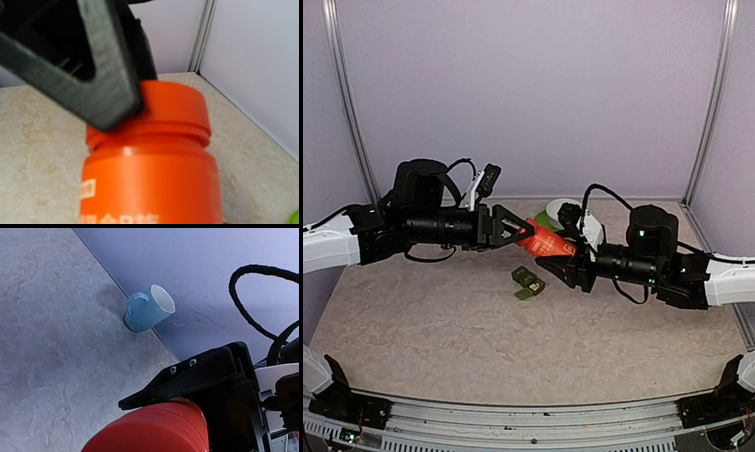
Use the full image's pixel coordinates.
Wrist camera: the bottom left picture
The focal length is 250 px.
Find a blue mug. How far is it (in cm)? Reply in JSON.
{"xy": [149, 308], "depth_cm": 55.5}
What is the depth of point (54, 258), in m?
0.553
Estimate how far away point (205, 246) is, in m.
0.608
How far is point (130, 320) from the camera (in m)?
0.601
